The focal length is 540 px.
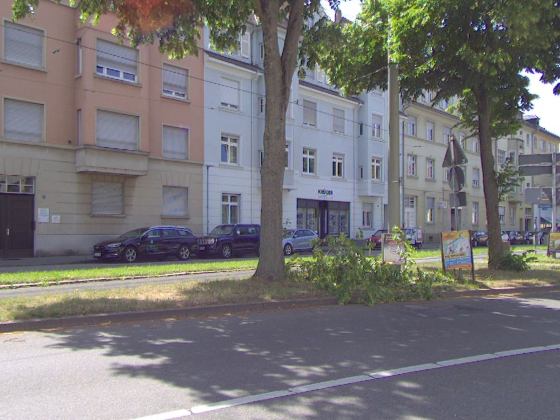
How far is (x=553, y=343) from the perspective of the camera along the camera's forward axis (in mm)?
7273

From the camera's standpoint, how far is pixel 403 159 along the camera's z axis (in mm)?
49261

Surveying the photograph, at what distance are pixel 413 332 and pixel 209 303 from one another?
3.20 metres

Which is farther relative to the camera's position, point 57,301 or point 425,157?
point 425,157

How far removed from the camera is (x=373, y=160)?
44.0 metres

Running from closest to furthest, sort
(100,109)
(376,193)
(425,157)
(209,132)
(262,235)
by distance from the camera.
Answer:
(262,235) → (100,109) → (209,132) → (376,193) → (425,157)

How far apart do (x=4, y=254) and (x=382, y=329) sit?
1917 cm

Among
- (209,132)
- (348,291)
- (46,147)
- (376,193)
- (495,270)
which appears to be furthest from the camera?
(376,193)

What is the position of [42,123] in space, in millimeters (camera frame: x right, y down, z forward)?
(-10483, -3684, 22971)

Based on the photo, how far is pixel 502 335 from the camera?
7.65 meters

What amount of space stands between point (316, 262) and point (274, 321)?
149 inches

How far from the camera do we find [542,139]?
81.8 m

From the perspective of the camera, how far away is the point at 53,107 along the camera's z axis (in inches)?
923

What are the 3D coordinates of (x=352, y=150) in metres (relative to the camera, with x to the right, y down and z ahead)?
(5.42, -4.42, 42.86)

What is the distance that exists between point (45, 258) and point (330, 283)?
1529 centimetres

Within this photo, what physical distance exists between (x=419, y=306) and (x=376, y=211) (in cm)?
3583

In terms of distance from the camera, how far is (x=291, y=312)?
29.2ft

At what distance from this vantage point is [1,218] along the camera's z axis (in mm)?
21730

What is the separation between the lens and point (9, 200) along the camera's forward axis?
72.3 ft

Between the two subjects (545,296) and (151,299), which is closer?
(151,299)

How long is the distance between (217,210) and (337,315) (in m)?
23.0

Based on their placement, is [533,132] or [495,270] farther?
[533,132]

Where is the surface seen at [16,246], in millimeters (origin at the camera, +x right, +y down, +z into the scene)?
(-11387, 1524, 22249)
